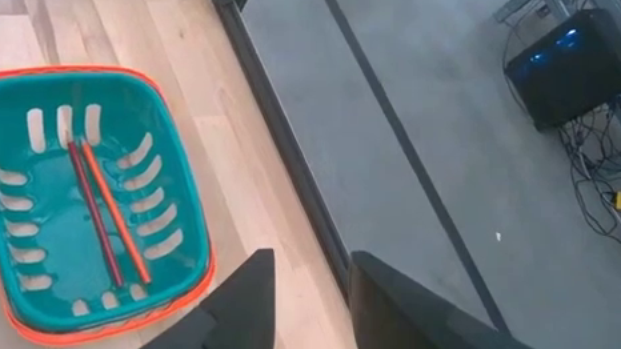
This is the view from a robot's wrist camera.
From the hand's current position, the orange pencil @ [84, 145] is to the left.
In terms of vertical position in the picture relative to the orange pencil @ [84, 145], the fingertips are further down.
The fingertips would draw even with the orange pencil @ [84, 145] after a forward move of 35.5 centimetres.
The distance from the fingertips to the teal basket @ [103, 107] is 39.0 centimetres.
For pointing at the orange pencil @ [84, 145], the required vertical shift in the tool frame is down.
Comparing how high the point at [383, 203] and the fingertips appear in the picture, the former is higher.
